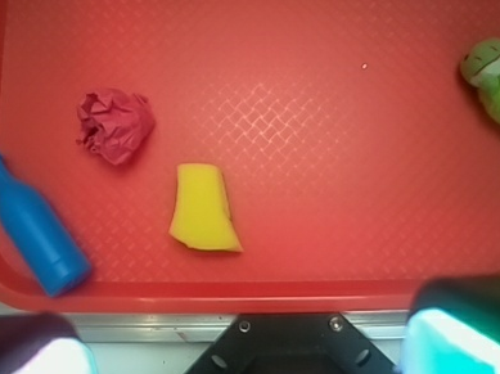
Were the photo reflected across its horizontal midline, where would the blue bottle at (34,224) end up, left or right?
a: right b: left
b: left
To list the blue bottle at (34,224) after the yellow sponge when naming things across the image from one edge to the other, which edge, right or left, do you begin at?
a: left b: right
b: right
